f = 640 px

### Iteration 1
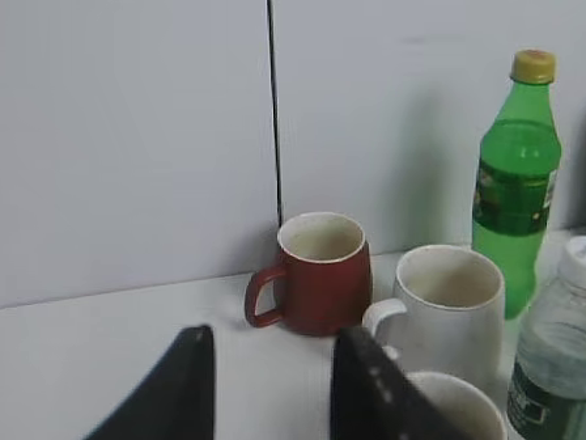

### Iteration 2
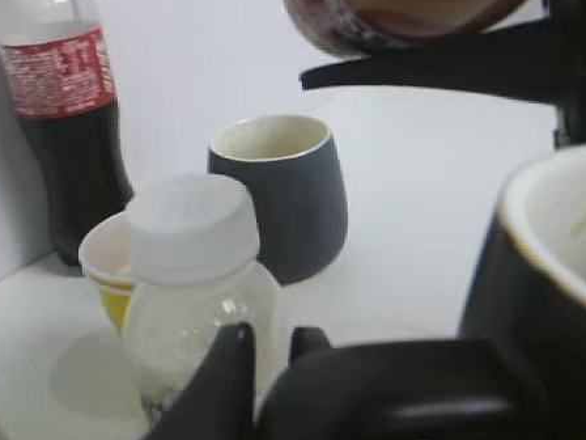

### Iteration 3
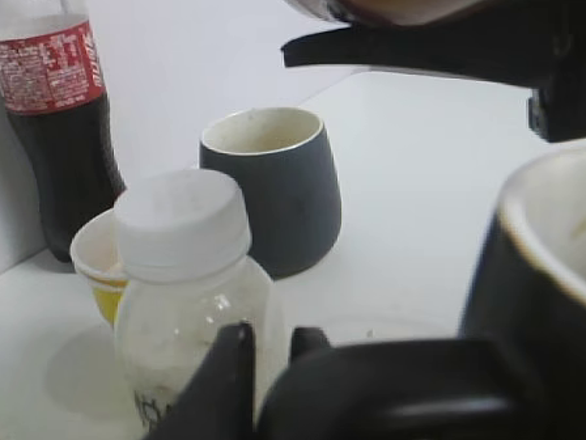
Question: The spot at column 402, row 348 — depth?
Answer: 76 mm, roughly.

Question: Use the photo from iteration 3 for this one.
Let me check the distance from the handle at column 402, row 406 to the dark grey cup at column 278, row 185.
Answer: About 303 mm, straight-line.

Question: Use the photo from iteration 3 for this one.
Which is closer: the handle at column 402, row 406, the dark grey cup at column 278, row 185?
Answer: That's the handle.

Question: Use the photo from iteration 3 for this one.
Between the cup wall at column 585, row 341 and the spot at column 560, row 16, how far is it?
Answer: roughly 122 mm

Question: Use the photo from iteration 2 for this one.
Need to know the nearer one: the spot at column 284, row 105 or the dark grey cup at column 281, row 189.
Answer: Going with the dark grey cup at column 281, row 189.

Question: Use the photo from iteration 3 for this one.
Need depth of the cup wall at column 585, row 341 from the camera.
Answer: Its depth is about 65 mm.

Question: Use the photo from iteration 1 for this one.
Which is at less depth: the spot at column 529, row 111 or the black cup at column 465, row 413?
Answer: The black cup at column 465, row 413 is nearer.

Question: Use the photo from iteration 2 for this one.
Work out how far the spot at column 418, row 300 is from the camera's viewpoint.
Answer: The spot at column 418, row 300 sits about 369 mm away.

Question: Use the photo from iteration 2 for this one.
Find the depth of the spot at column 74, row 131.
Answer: Roughly 391 mm.

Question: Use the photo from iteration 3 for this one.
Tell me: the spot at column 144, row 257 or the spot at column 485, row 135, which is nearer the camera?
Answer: Should be the spot at column 144, row 257.

